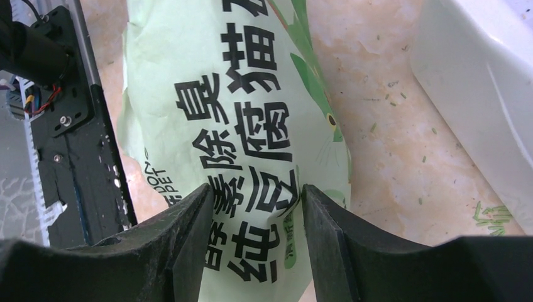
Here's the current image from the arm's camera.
The Euclidean distance from the gripper fingertips to the bag at 251,94 is 5 cm.
